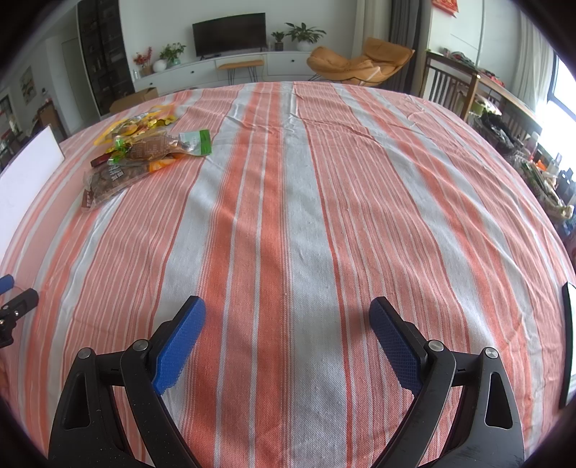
The spot at pixel (180, 314) appears at a camera distance of 8.8 centimetres.
Of the two, the spot at pixel (198, 419) and the spot at pixel (216, 246), the farther is the spot at pixel (216, 246).
Relative to the camera, the spot at pixel (160, 102) sits at a depth of 36.1 centimetres.
